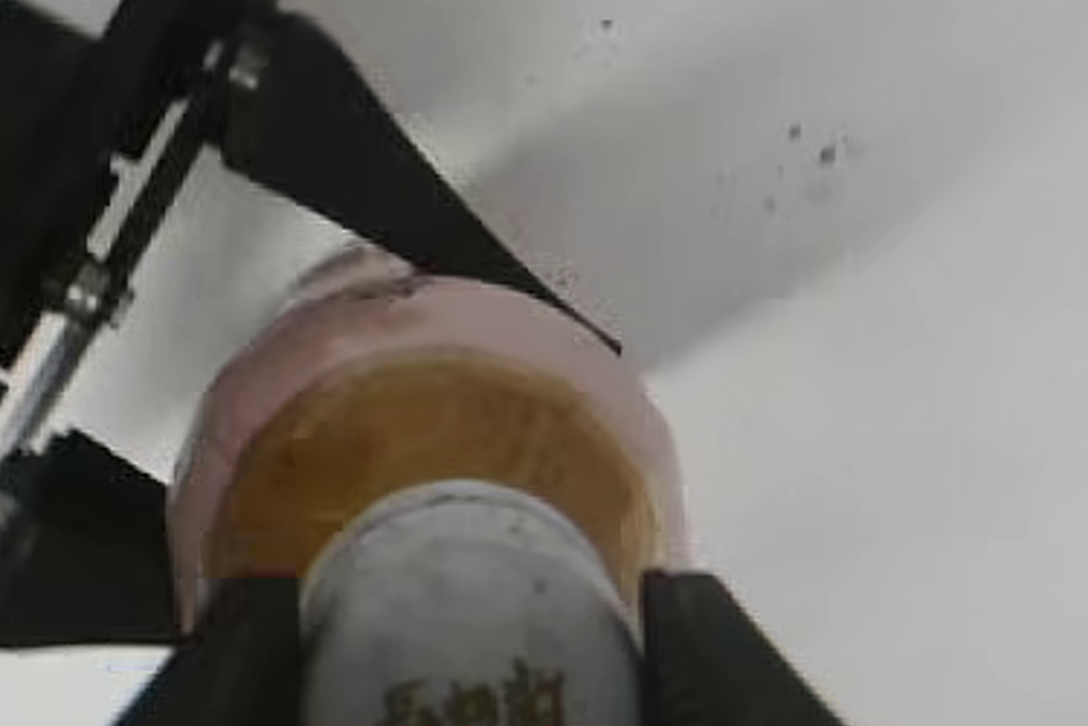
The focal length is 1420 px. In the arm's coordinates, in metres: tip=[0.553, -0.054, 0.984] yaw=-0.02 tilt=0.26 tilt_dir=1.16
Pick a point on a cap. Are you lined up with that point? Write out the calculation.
Cap: pixel (468, 715)
Spot straight below the gripper: (475, 683)
Error right in the picture ≈ -0.002 m
Error up in the picture ≈ 0.002 m
Picture right, in the arm's axes = (cos(yaw), sin(yaw)) = (cos(-0.02), sin(-0.02)) = (1.000, -0.020)
Picture up, in the arm's axes = (-sin(yaw), cos(yaw)) = (0.020, 1.000)
Move = error right * picture right + error up * picture up = -0.002 * (1.000, -0.020) + 0.002 * (0.020, 1.000) = (-0.002, 0.002) m
Target = tip + move = (0.553, -0.054) + (-0.002, 0.002) = (0.551, -0.052) m
Distance to move = sqrt((-0.002)^2 + 0.002^2) = 0.003 m
Lined up (within 0.02 m)? 0.003 < 0.02, so yes
